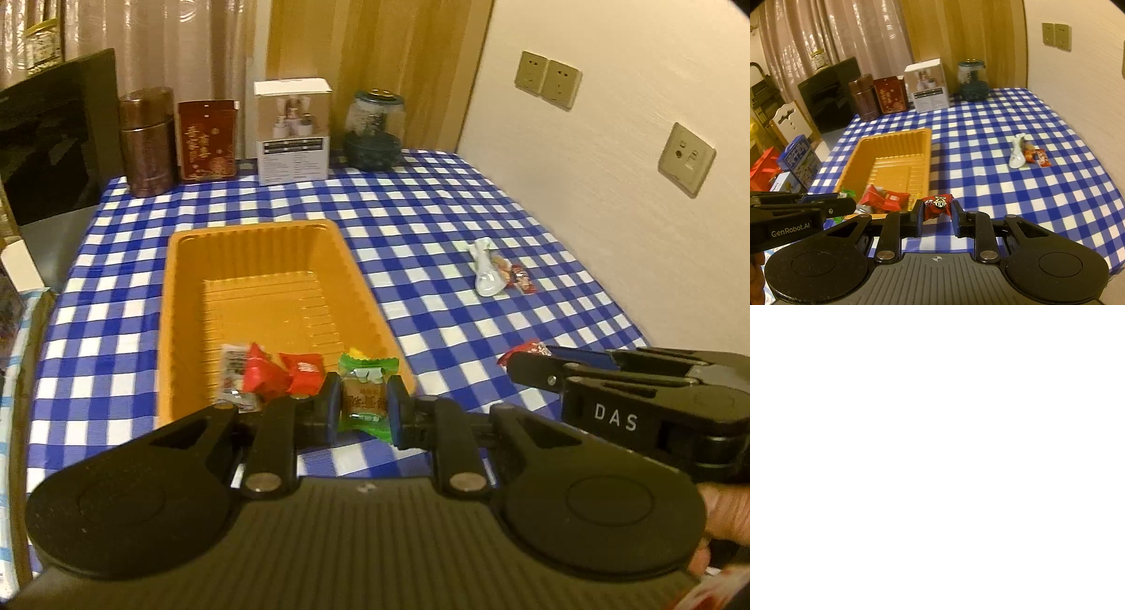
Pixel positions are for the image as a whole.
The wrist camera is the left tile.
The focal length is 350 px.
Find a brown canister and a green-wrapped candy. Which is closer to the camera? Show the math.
Brown canister: at (147, 141), depth ≈ 48.1 cm
Green-wrapped candy: at (366, 396), depth ≈ 13.8 cm
Compare the depths: 13.8 < 48.1
Closer to the camera: green-wrapped candy
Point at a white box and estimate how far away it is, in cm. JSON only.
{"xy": [293, 134], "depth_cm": 56.5}
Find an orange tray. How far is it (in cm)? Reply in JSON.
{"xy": [263, 244], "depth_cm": 42.8}
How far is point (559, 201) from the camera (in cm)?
60.0
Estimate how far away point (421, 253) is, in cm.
52.3
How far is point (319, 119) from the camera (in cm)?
55.9
